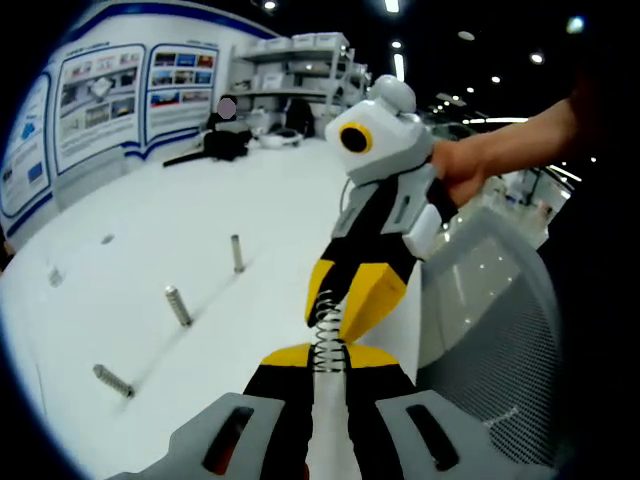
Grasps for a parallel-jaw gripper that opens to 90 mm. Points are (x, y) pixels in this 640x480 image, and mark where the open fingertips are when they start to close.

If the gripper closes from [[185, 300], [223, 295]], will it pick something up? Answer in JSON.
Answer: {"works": false, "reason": "finger_hits_object"}

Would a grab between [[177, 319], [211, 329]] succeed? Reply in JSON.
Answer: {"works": false, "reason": "finger_hits_object"}

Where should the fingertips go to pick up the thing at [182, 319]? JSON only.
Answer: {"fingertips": [[166, 315], [192, 301]]}

